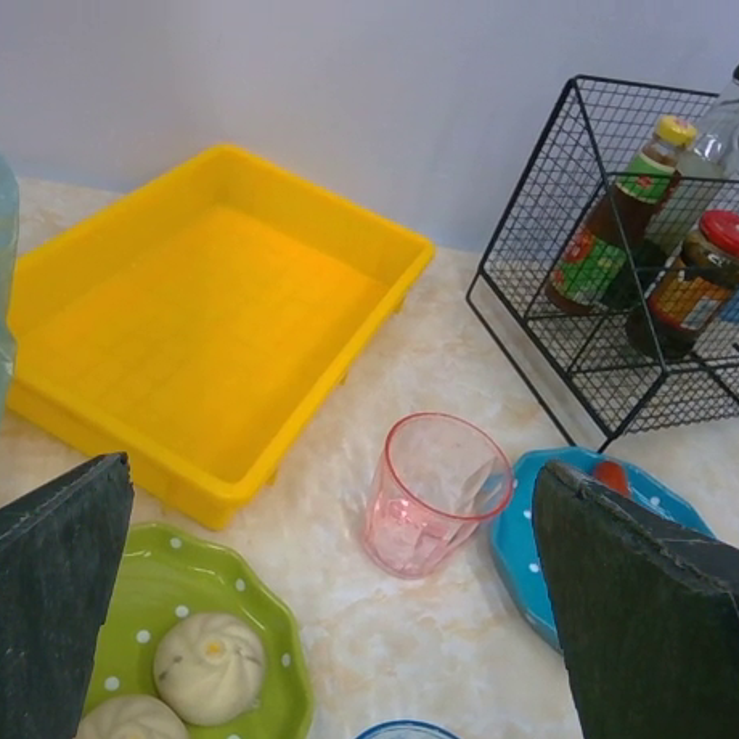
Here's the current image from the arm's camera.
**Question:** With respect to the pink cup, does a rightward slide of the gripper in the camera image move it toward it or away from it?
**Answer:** Toward it.

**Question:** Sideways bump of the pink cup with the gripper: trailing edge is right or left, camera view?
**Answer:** Left.

